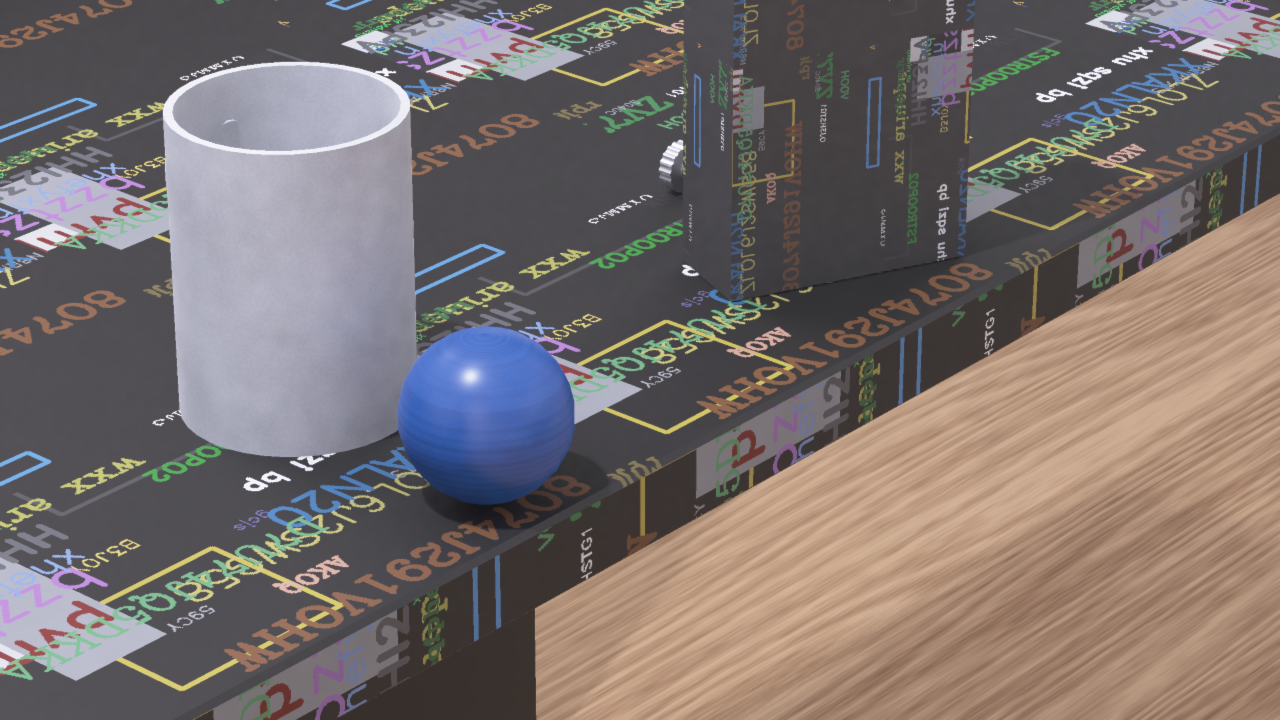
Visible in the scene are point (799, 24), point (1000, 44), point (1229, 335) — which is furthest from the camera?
point (1229, 335)

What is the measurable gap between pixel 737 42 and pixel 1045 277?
16.3 cm

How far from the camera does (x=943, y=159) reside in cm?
141.3

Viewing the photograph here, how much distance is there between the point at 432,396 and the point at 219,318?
0.087 m

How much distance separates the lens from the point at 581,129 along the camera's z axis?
1545mm

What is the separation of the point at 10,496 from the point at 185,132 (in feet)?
0.427

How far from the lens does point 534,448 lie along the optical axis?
123.4 centimetres

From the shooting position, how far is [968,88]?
1.405 metres

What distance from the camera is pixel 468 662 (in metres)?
2.425

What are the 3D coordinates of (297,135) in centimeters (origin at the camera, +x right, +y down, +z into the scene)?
(-11.6, -7.6, 132.4)

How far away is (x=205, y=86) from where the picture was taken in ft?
4.271

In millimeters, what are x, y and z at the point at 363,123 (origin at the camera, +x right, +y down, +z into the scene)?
(-93, -79, 1314)

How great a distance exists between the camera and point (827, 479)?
2871mm

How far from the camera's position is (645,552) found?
2.771m

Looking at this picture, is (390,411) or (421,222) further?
(421,222)

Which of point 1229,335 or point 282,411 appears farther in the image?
point 1229,335

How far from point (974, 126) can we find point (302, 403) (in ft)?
1.228
